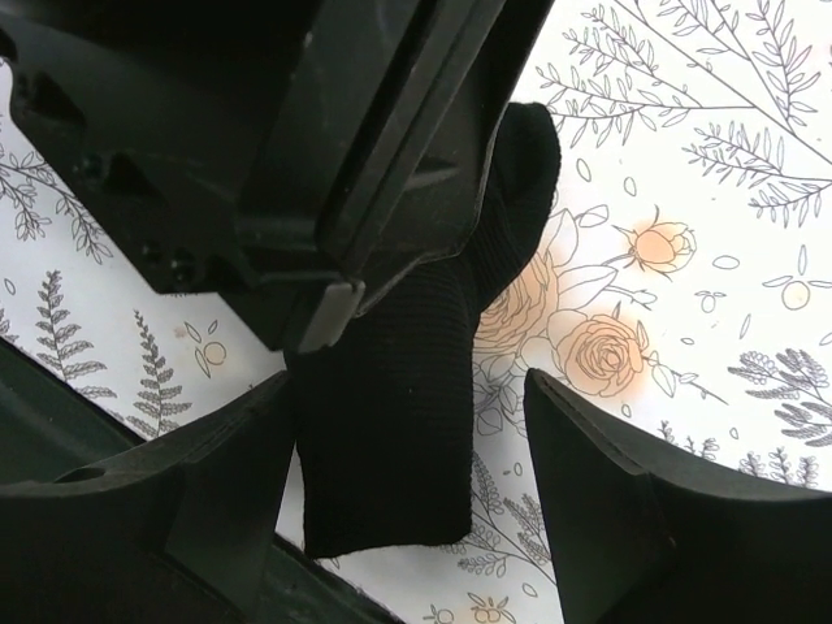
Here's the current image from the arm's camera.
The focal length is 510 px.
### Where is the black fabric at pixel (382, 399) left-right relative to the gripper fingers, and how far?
left by 0.006 metres

